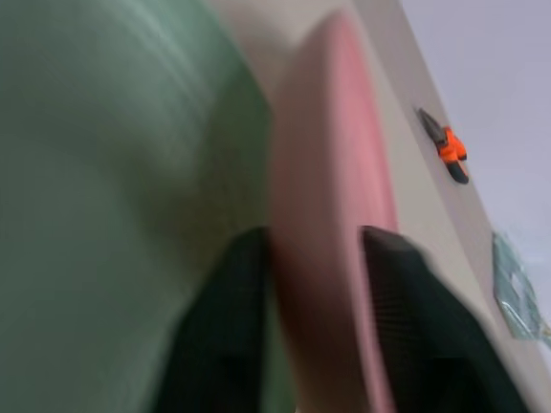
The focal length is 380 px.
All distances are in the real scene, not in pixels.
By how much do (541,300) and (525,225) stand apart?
0.173m

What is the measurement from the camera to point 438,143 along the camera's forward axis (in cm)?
46.1

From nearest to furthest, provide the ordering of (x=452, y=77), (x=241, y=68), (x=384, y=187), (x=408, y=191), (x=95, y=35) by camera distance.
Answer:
(x=95, y=35)
(x=241, y=68)
(x=384, y=187)
(x=408, y=191)
(x=452, y=77)

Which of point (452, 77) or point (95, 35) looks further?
point (452, 77)

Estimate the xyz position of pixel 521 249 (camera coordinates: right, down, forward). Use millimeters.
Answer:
(414, 73, 625)

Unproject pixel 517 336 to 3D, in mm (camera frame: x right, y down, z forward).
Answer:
(364, 196, 556)

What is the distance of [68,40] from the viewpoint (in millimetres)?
114

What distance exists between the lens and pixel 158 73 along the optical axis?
13.5 centimetres

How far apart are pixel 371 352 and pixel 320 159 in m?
0.039

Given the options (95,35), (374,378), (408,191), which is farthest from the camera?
(408,191)

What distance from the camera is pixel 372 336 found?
7.1 centimetres

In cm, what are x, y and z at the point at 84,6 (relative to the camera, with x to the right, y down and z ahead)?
(-6.0, -6.3, 11.8)

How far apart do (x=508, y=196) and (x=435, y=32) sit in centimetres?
27.8

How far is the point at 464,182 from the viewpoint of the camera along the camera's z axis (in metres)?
0.508

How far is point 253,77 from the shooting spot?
0.157 meters

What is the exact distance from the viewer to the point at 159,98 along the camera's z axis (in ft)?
0.441

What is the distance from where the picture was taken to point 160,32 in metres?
0.135

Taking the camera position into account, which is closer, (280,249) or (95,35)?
(280,249)

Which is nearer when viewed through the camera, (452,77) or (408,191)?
(408,191)

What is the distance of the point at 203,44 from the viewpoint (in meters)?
0.147

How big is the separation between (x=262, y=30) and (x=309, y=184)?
0.481 ft

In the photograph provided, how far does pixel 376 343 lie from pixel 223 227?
72 millimetres

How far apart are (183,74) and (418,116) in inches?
14.09
